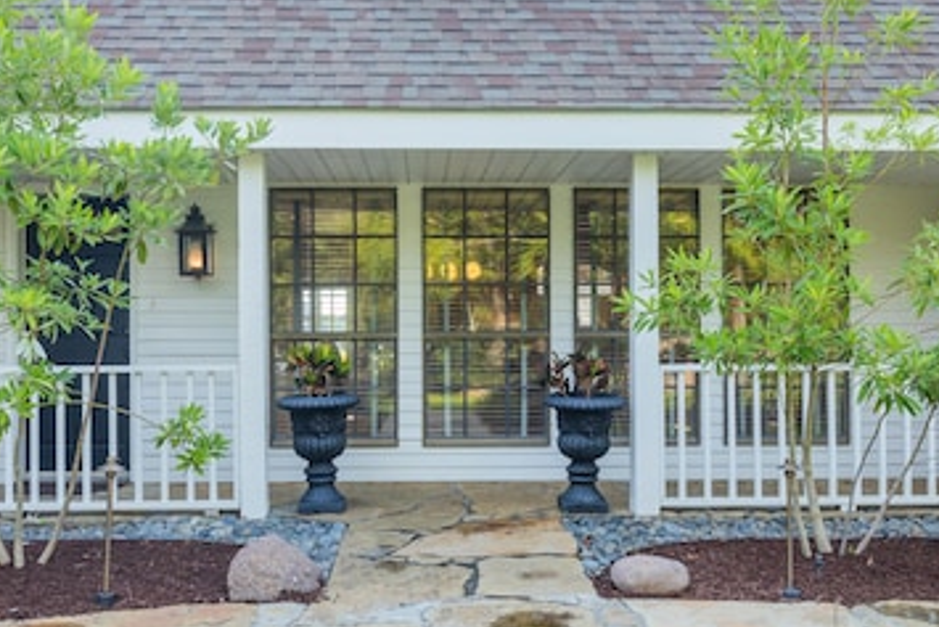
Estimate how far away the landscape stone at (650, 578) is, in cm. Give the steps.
Edges: (608, 575), (691, 575)
Actual size: about 37.7 cm
Size in the image = 691 - 608 = 83 px
Focal length: about 930 px
Depth = focal length * actual size / size in the image = 930 * 37.7 / 83 = 422.4 cm
